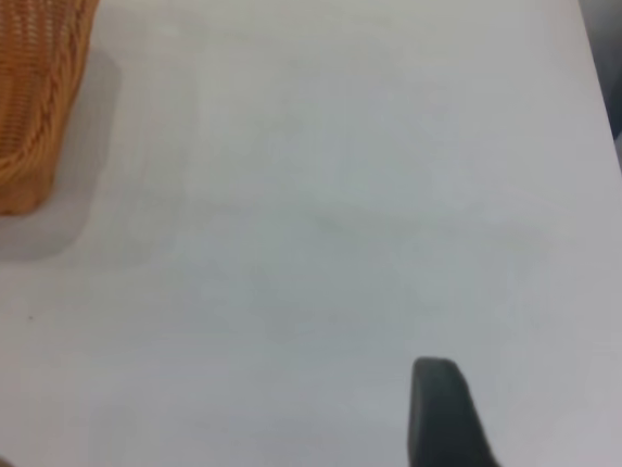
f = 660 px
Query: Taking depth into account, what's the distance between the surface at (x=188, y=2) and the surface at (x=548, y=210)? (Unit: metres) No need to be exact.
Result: 0.36
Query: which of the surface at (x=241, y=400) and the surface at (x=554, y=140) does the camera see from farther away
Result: surface at (x=554, y=140)
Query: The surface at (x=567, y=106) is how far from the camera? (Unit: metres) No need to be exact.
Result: 0.59
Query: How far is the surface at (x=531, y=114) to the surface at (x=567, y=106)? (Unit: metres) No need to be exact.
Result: 0.04
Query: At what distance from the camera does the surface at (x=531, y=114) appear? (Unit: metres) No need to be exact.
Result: 0.58
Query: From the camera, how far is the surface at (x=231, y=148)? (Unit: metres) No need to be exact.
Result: 0.52
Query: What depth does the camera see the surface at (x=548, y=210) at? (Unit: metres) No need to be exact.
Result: 0.53
